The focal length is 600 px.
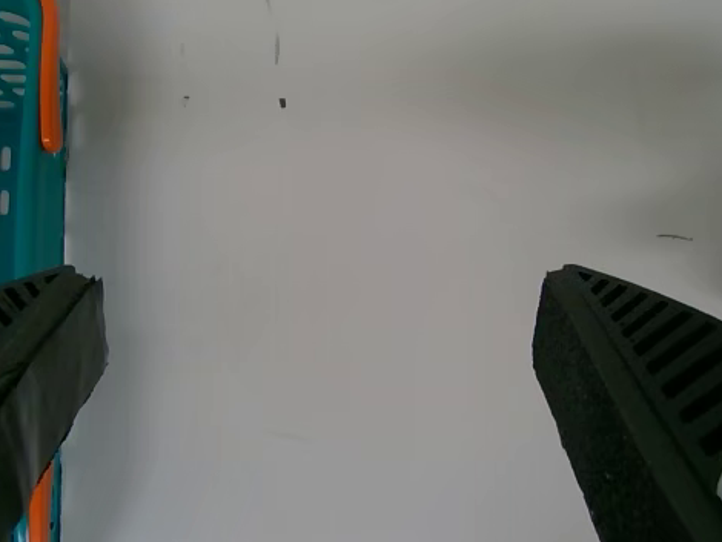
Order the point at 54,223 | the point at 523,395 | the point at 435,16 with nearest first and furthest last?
1. the point at 54,223
2. the point at 523,395
3. the point at 435,16

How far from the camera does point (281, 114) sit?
36.3cm

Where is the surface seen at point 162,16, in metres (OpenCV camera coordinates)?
(-0.125, -0.160, 0.364)

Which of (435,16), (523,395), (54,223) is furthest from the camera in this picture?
(435,16)

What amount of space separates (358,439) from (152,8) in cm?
29.1

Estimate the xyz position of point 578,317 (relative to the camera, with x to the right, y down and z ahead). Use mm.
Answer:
(35, 7, 98)

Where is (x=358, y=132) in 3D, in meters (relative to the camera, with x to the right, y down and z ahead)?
(-0.001, -0.085, 0.365)

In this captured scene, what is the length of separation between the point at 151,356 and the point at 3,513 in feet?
0.879

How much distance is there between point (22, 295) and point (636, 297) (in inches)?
3.99

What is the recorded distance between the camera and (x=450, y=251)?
0.360 meters

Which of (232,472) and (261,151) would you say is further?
(261,151)

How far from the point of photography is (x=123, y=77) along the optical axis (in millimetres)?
358

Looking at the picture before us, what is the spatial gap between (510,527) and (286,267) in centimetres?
19.3

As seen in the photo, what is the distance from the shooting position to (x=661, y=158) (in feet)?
1.239

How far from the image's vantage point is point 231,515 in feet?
1.093

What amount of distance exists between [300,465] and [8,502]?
26.8 cm

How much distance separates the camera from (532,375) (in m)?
0.355

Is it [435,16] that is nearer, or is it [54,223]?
[54,223]

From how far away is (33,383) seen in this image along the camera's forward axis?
0.284ft

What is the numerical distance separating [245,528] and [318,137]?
0.742 ft

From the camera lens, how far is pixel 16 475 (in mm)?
84

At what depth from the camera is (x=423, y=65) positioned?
37.4cm

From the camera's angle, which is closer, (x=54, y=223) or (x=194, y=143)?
(x=54, y=223)
